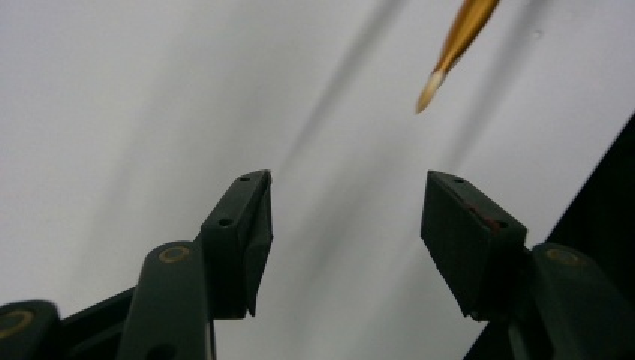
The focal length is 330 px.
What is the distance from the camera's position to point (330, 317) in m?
0.17

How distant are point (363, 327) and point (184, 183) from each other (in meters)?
0.12

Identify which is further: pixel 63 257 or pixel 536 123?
pixel 63 257

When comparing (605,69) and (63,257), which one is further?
(63,257)

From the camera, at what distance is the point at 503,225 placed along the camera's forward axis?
7.3 centimetres

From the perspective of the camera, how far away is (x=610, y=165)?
6.76 inches

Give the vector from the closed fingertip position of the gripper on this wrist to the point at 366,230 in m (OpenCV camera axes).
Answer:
(0.015, 0.018, 0.052)

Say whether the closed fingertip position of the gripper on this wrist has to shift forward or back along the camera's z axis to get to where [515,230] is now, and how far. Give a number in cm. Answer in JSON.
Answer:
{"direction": "back", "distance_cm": 4.3}

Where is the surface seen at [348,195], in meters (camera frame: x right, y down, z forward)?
(0.015, 0.008, 0.163)

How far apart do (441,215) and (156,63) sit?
149 millimetres

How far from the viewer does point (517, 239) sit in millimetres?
70

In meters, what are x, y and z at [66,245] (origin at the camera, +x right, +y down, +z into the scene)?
(-0.139, 0.036, 0.178)

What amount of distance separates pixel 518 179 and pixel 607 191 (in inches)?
2.60

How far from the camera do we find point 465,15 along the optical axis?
0.15 metres

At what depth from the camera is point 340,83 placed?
0.509 feet

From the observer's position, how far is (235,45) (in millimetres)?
156

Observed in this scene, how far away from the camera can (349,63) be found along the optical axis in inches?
6.05

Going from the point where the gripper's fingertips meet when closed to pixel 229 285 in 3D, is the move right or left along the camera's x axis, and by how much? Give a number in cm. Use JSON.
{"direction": "left", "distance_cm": 3.0}

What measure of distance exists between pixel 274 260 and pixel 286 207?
0.03 meters

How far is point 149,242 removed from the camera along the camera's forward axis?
17.5 cm

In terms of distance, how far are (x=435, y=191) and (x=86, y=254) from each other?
186mm

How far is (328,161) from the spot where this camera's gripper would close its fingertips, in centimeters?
5.1

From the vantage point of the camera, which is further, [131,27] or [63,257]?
[63,257]

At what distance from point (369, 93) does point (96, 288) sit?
182 millimetres

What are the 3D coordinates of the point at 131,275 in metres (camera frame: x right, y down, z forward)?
(-0.103, 0.052, 0.178)
